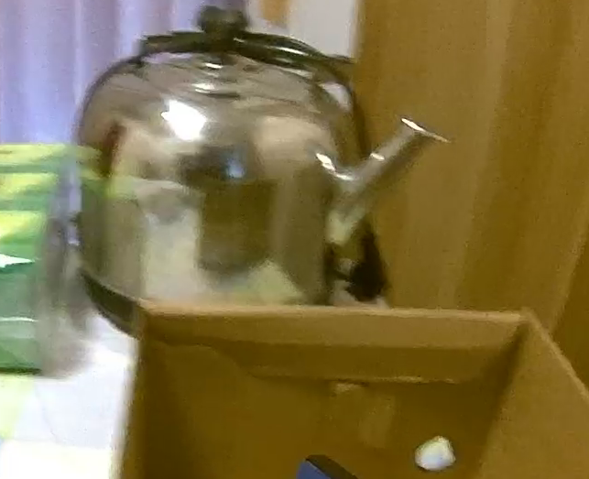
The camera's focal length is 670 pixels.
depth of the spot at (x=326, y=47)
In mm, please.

718 millimetres

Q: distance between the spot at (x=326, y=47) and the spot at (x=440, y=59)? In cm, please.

13.7 centimetres

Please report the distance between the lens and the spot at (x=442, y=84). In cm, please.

64.7 centimetres

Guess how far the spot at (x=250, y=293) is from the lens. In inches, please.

20.9 inches

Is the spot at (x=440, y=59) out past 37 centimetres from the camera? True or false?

true

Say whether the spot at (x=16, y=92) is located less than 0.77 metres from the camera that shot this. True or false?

false

